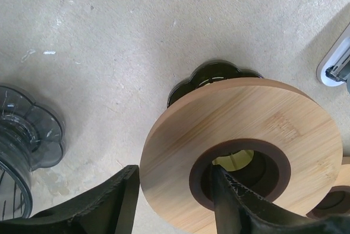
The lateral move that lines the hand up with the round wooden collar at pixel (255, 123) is 4.3 centimetres right.
